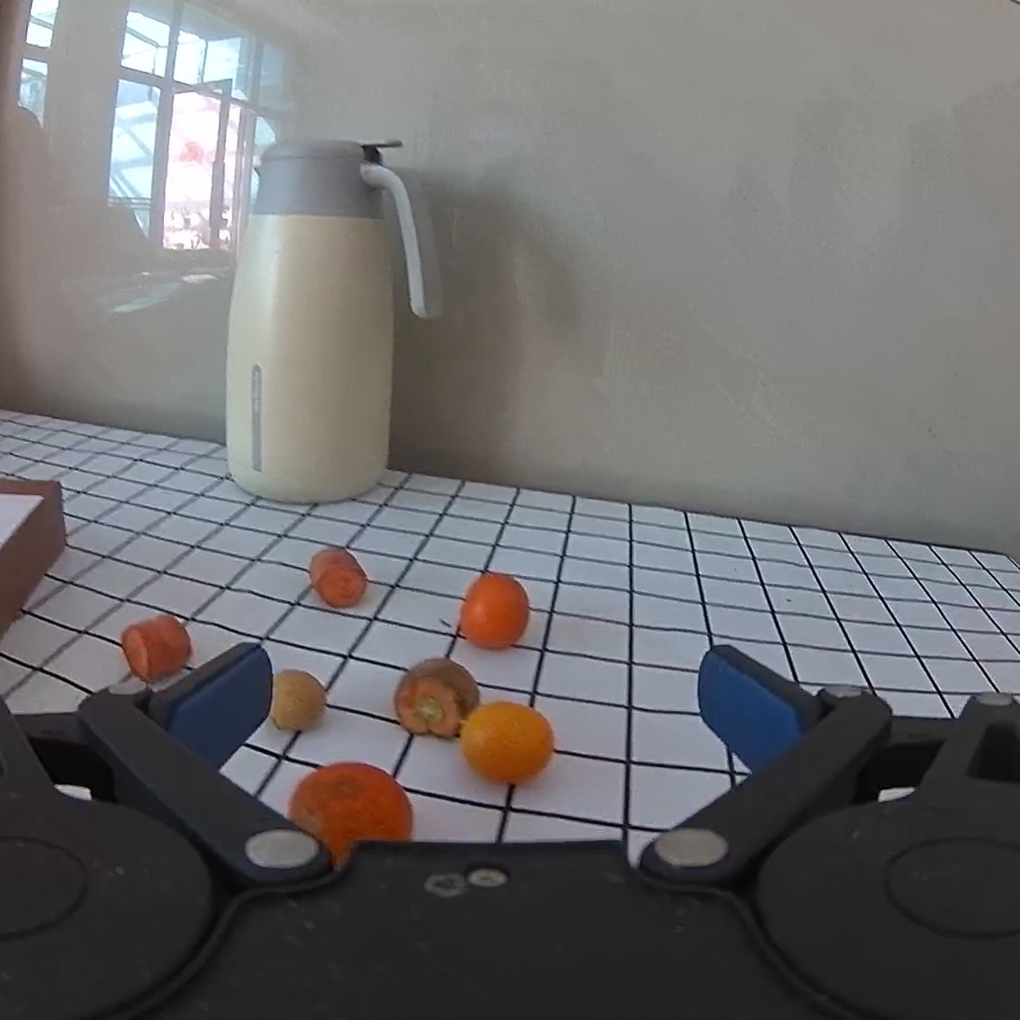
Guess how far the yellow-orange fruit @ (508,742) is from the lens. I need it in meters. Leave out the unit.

0.259

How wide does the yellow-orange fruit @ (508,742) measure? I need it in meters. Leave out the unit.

0.037

